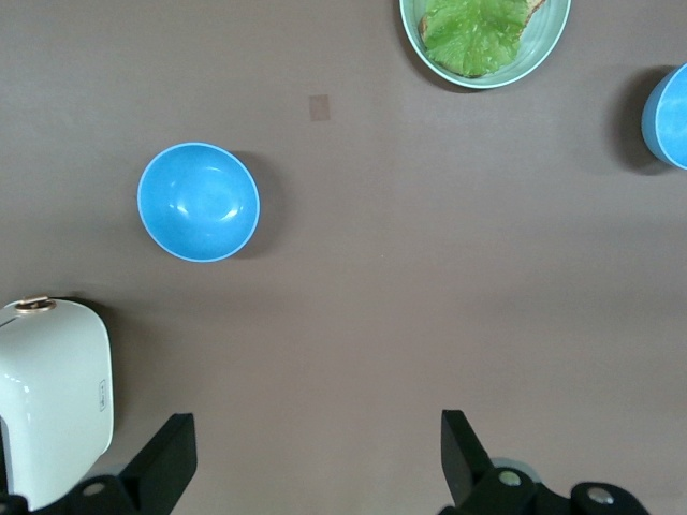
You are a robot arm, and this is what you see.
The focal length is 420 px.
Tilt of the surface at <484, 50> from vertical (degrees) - 81°
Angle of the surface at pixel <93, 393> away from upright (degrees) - 4°
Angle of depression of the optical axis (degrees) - 78°
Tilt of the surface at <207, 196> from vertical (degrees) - 90°
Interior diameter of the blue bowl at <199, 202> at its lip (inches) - 5.0 in
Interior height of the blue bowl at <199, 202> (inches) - 1.9 in
